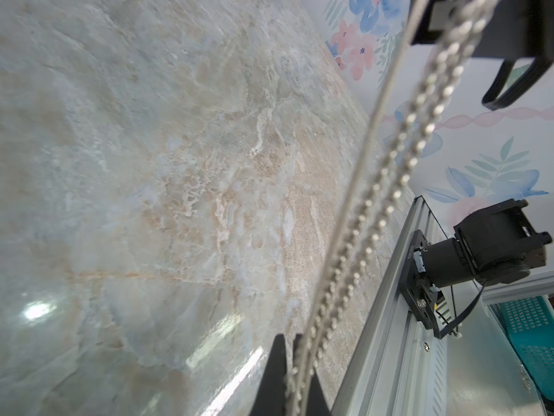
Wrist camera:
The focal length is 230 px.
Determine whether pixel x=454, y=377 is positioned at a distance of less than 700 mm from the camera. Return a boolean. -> True
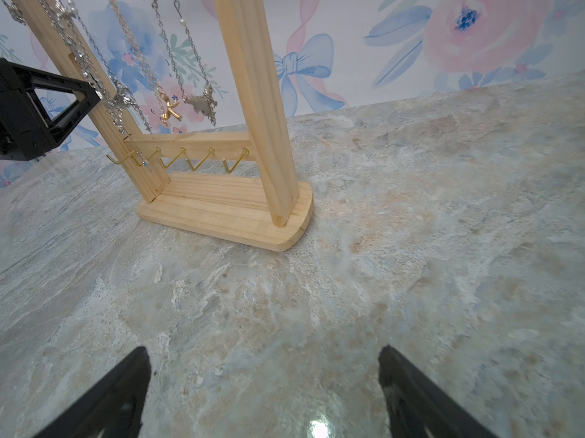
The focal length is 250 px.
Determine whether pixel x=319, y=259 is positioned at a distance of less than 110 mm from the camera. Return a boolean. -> False
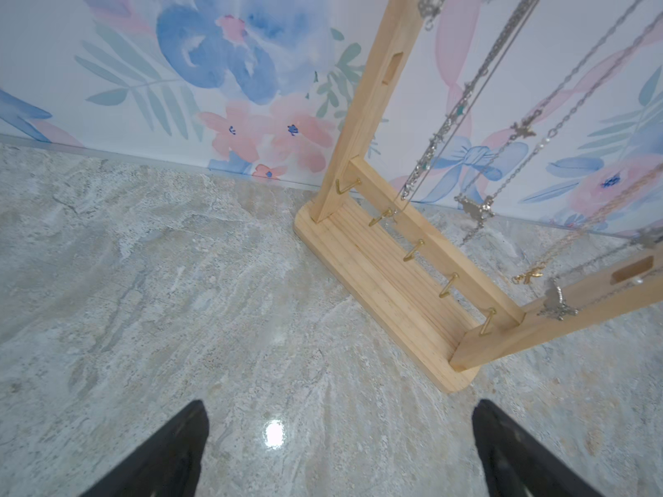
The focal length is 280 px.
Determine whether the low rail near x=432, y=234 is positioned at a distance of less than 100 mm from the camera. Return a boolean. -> False
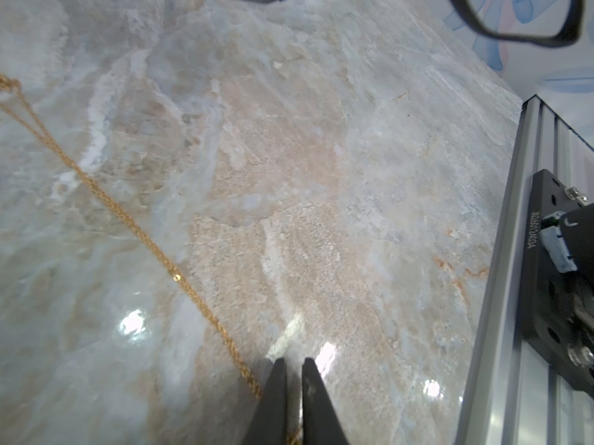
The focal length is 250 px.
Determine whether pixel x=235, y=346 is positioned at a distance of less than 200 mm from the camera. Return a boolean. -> True
